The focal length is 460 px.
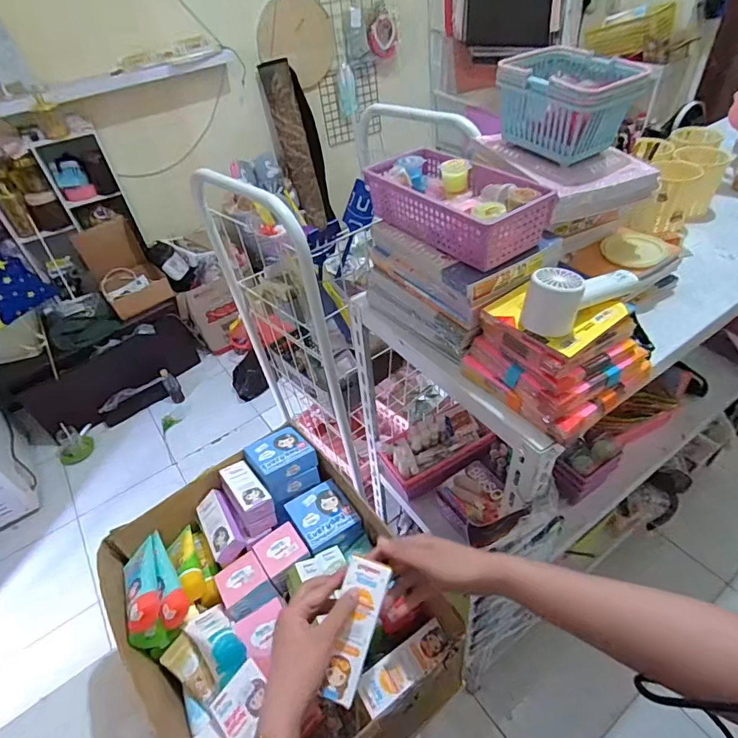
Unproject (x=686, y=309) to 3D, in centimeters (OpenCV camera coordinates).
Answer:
(46.1, -8.6, 67.6)

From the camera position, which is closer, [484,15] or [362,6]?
[484,15]

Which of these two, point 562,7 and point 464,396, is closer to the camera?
point 464,396

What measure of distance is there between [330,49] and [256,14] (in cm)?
38.6

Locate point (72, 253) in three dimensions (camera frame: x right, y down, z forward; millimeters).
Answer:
(-1348, -525, 2114)

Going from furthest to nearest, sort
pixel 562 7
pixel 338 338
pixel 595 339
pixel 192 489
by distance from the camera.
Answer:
pixel 562 7, pixel 338 338, pixel 192 489, pixel 595 339

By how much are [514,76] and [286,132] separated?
2009 mm

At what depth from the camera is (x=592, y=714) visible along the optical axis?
1131 mm

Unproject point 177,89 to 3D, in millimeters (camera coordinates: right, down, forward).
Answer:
(-852, -1240, 2061)

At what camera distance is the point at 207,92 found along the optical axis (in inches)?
83.31

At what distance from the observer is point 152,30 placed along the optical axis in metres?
2.069

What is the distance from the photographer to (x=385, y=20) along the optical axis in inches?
87.63

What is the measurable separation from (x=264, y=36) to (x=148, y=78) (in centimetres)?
56.1

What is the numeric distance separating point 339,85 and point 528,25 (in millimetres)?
987

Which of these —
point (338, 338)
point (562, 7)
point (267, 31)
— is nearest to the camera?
point (338, 338)

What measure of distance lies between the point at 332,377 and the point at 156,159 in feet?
5.856

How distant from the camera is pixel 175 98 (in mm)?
2073

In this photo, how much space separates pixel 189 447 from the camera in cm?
200.1

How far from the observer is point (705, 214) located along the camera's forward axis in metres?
0.822

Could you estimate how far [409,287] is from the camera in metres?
0.651

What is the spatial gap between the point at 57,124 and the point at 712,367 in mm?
2445

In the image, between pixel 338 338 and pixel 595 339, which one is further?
pixel 338 338

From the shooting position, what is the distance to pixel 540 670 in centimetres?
119.7
